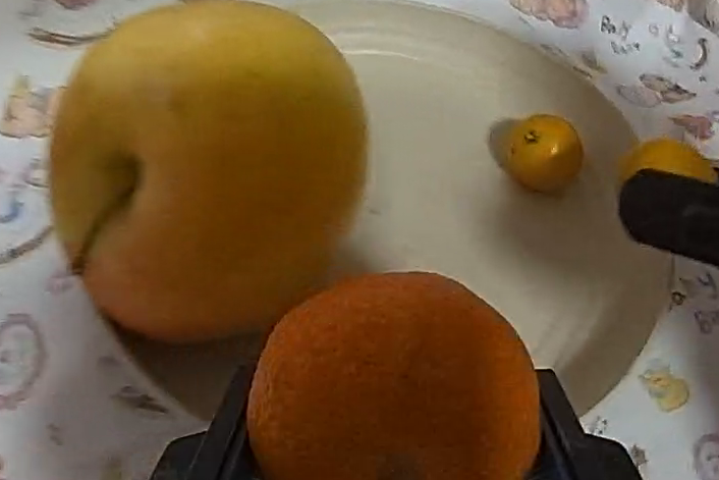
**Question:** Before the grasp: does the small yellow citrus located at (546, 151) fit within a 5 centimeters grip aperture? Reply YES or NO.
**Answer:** YES.

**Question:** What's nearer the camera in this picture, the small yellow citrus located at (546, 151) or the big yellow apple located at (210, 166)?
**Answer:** The big yellow apple.

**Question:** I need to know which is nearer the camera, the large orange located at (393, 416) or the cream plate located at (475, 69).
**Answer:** The large orange.

